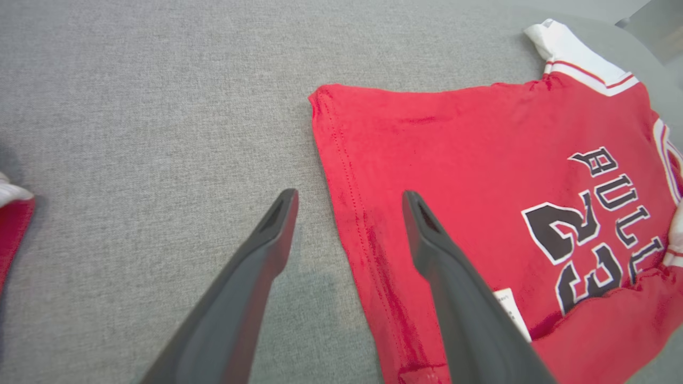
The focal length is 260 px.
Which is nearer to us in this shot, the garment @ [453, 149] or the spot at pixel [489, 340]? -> spot at pixel [489, 340]
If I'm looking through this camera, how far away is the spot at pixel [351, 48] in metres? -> 0.219
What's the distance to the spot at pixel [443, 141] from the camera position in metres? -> 0.197
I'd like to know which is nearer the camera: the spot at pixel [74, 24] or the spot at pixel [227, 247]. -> spot at pixel [227, 247]
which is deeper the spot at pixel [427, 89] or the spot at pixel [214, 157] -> spot at pixel [427, 89]
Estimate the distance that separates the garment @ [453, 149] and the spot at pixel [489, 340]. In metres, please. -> 0.163
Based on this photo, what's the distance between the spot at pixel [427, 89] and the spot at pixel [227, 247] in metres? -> 0.192
